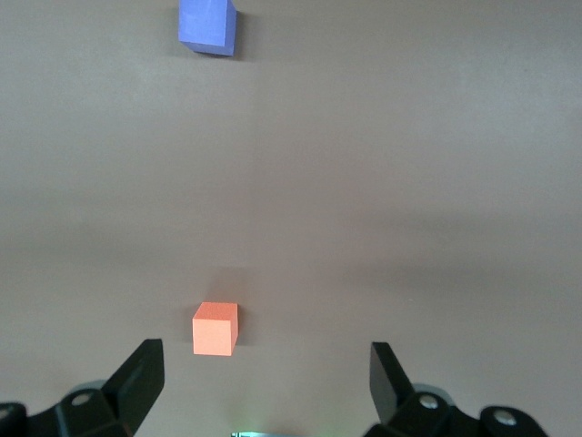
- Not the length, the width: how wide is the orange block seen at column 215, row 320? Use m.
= 0.071
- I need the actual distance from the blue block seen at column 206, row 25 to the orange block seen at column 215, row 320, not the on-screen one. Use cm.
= 41.9
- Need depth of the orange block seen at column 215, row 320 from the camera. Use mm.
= 552
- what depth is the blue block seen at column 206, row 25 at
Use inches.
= 17.3
